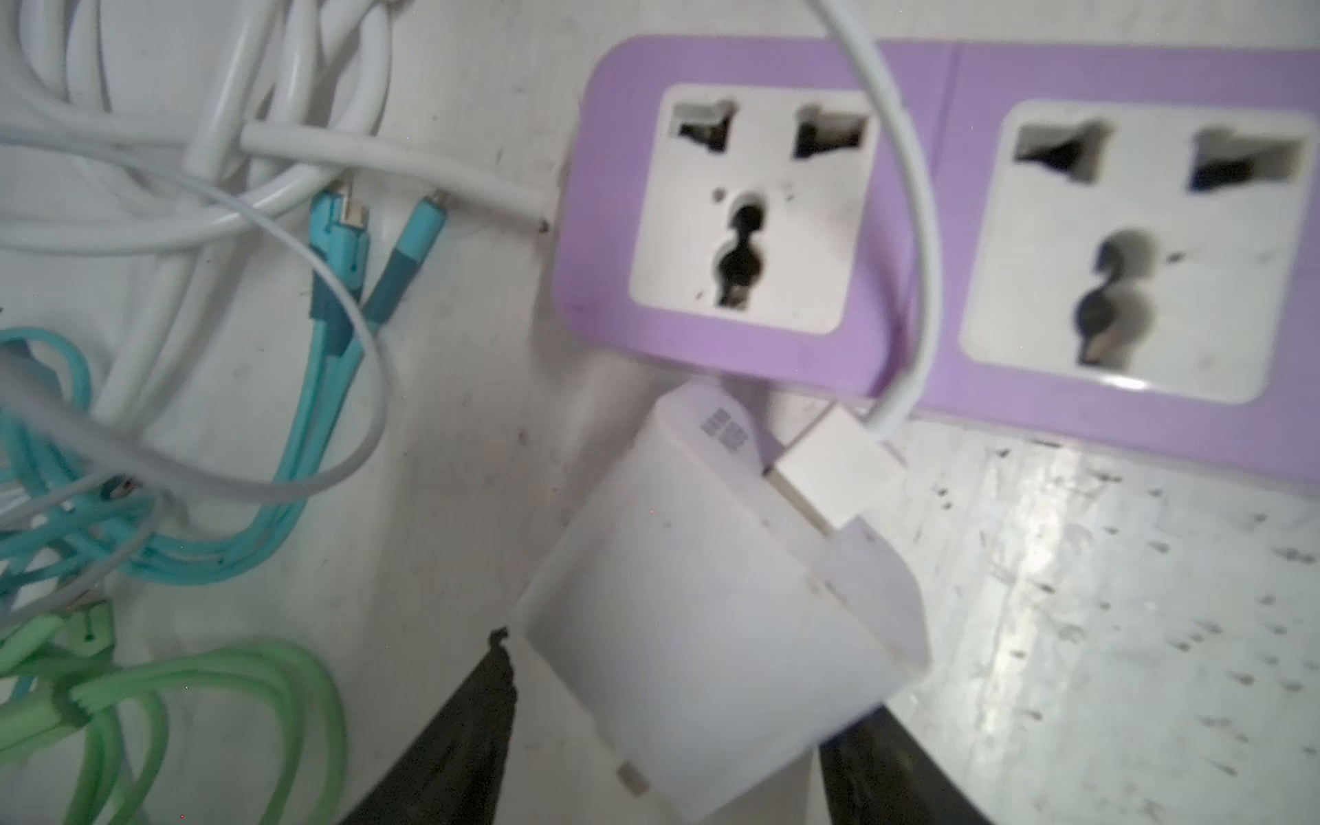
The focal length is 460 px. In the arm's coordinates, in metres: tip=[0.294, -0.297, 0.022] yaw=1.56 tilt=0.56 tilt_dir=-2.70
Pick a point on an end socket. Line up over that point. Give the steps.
End socket: at (750, 207)
Spot straight below the gripper: (653, 671)
Error right in the picture ≈ 0.021 m
Error up in the picture ≈ 0.080 m
Picture right, in the arm's axes = (cos(yaw), sin(yaw)) = (cos(1.56), sin(1.56)) = (0.011, 1.000)
Picture up, in the arm's axes = (-sin(yaw), cos(yaw)) = (-1.000, 0.011)
Move = error right · picture right + error up · picture up = 0.021 · (0.011, 1.000) + 0.080 · (-1.000, 0.011) = (-0.080, 0.022) m
Target = tip + move = (0.294, -0.297) + (-0.080, 0.022) = (0.214, -0.275) m
Length of the move = √((-0.080)² + 0.022²) = 0.083 m
Lined up before the move (within 0.02 m)? 0.083 ≥ 0.02, so no
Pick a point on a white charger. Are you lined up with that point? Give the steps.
White charger: at (713, 607)
Spot straight below the gripper: (653, 671)
Error right in the picture ≈ 0.016 m
Error up in the picture ≈ 0.023 m
Picture right, in the arm's axes = (cos(yaw), sin(yaw)) = (cos(1.56), sin(1.56)) = (0.011, 1.000)
Picture up, in the arm's axes = (-sin(yaw), cos(yaw)) = (-1.000, 0.011)
Move = error right · picture right + error up · picture up = 0.016 · (0.011, 1.000) + 0.023 · (-1.000, 0.011) = (-0.023, 0.016) m
Target = tip + move = (0.294, -0.297) + (-0.023, 0.016) = (0.271, -0.281) m
Length of the move = √((-0.023)² + 0.016²) = 0.028 m
Lined up (within 0.02 m)? 0.028 ≥ 0.02, so no
